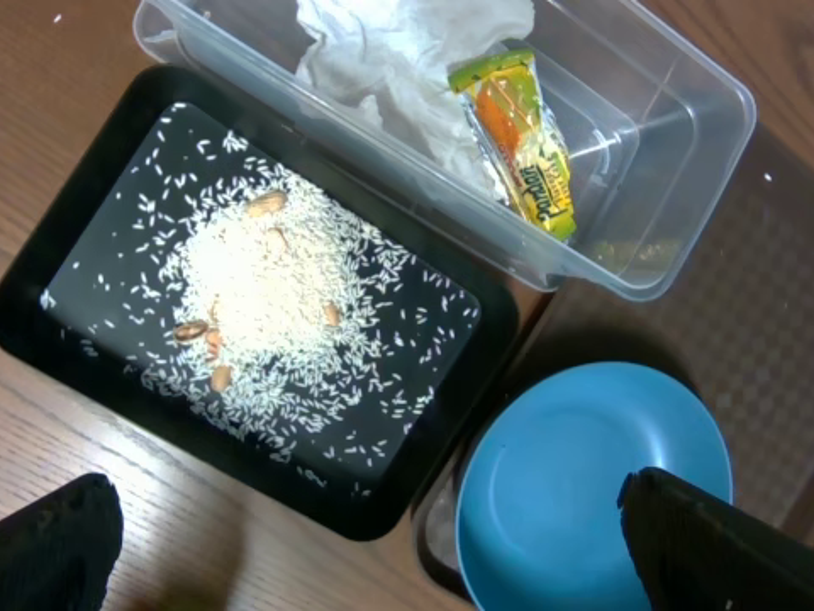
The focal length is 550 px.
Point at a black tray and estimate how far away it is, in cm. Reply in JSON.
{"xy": [51, 345], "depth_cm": 33.4}
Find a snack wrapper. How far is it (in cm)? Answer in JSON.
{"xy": [496, 87], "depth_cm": 32.9}
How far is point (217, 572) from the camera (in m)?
0.369
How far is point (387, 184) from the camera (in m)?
0.356
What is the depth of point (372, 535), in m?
0.361
